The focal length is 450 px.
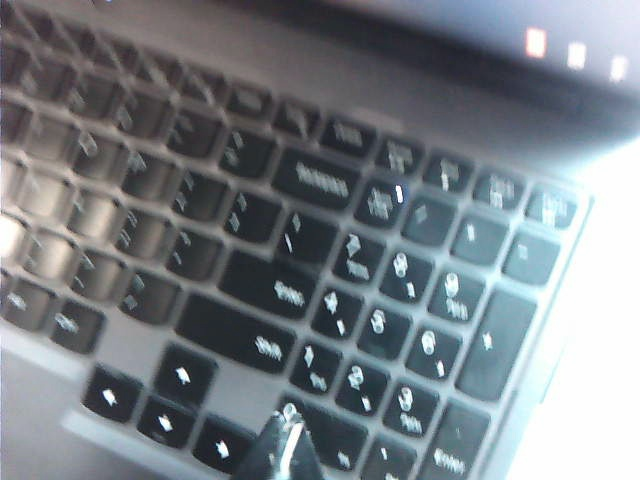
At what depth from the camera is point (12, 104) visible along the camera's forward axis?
0.16 metres

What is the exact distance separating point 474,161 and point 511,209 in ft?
0.06

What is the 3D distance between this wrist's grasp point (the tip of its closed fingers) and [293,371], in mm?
49

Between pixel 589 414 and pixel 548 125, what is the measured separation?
8.6 centimetres

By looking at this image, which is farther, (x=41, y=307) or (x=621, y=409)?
(x=41, y=307)

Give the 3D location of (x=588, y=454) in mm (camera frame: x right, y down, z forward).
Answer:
(77, 64, 134)

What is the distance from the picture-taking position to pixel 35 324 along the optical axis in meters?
0.16

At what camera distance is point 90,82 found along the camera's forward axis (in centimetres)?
15.5

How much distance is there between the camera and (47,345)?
0.15 metres

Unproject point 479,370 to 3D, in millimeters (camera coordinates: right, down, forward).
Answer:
(46, 39, 136)

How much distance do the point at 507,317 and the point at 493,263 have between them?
16mm

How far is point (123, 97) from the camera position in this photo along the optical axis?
0.503ft

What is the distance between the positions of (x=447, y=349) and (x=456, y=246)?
31 mm

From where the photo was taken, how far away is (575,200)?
134 mm

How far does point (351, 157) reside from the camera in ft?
0.47

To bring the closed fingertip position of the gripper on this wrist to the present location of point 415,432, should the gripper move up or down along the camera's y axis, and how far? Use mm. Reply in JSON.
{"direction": "down", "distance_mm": 22}

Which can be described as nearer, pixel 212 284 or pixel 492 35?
pixel 492 35

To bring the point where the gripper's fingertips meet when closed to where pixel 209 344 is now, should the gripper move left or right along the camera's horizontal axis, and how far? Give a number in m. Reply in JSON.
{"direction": "left", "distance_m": 0.029}

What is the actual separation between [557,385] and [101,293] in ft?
0.48

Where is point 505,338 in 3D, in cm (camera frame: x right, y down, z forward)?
(5.3, 3.0, 13.5)

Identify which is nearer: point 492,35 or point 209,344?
point 492,35

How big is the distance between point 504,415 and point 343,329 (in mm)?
53

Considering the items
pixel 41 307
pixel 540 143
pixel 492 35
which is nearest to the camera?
pixel 492 35

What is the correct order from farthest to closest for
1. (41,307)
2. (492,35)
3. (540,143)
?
(41,307) → (540,143) → (492,35)

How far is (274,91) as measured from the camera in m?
0.15

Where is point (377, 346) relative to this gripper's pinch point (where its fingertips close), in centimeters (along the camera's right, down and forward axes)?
(2.5, -0.4, 4.5)

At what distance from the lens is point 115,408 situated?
152mm
